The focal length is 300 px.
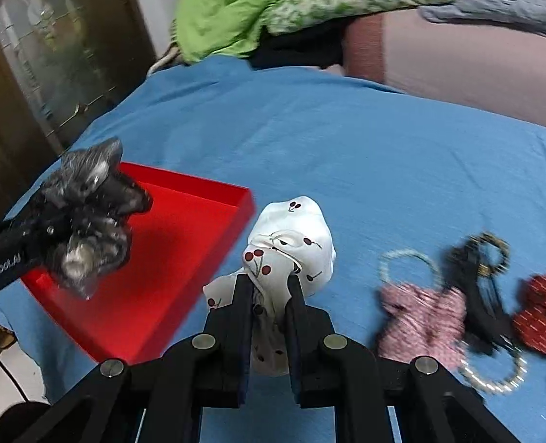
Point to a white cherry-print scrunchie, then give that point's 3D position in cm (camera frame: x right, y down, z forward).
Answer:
(293, 240), at (0.8, 0.8, 11.7)

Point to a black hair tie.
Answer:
(478, 279)

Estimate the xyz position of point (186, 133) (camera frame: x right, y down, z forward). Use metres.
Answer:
(-0.153, -0.156, 0.495)

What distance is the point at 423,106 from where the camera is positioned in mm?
472

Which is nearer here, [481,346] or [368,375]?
[368,375]

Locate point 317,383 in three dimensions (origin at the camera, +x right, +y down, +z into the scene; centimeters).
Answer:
(1.2, 4.2, 6.8)

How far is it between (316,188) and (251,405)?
0.25 meters

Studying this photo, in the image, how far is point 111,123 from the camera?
1.855 feet

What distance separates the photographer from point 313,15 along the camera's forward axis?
0.54 metres

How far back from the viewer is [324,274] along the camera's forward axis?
0.12 metres

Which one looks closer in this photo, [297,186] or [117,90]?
[297,186]

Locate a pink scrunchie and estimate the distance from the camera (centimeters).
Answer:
(423, 323), 19.0 centimeters

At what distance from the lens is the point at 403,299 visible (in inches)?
8.19

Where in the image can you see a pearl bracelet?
(495, 378)

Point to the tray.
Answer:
(180, 254)

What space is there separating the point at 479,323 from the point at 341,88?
50.2 centimetres

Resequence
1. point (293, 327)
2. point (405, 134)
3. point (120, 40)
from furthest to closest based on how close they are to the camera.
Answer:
point (120, 40), point (405, 134), point (293, 327)

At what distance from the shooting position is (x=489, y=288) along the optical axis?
19.8 cm

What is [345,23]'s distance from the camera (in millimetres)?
541

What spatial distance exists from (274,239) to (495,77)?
23.69 inches

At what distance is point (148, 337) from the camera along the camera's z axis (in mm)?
213

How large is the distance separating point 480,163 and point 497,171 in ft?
0.10
